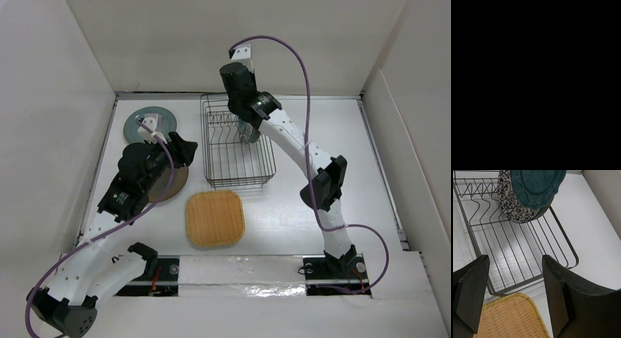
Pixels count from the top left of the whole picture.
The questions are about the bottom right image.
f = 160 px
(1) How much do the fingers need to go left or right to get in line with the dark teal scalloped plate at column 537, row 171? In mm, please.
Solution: 44 mm right
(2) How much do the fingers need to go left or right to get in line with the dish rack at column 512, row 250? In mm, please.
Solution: 20 mm left
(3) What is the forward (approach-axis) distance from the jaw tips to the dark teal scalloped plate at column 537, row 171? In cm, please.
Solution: 28.8 cm
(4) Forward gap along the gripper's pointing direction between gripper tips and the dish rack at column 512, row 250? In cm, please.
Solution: 20.4 cm
